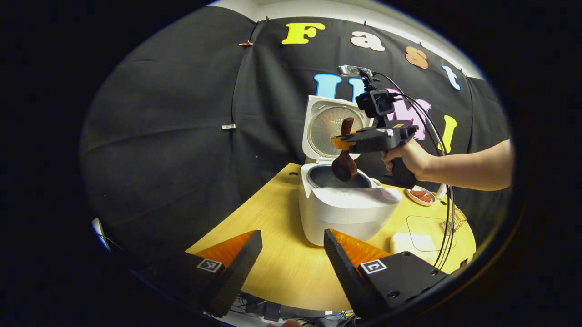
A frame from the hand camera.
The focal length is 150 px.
Going straight from the pale wooden desk at x=273, y=218 to point x=326, y=205 covers 0.24 meters.
Point x=399, y=221 is at a depth of 0.42 meters.
Looking through the camera, point x=352, y=94 is about 0.69 meters away.
The estimated depth of the pale wooden desk at x=273, y=218 from the camera is 0.43 meters.
The scene depth at point x=176, y=199 is 0.57 meters.
The range from the camera to point x=375, y=213 is 0.26 meters.
